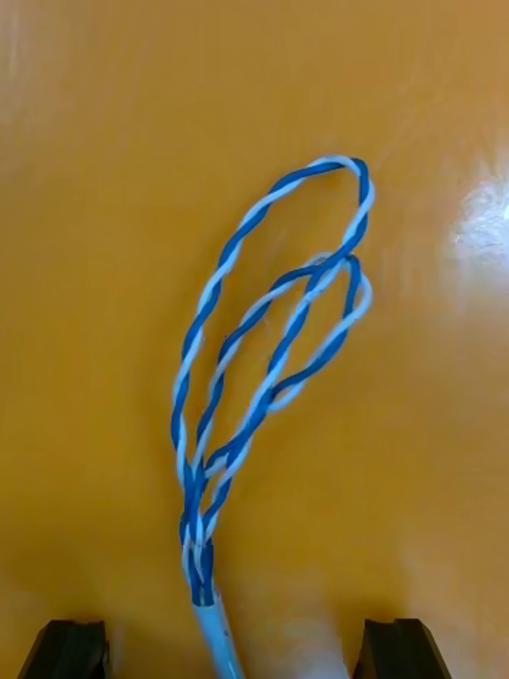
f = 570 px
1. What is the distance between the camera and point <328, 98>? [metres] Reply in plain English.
0.086 m or so.
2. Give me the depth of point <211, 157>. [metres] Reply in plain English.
The depth is 0.087 m.
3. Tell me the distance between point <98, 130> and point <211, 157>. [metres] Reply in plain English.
I get 0.017 m.
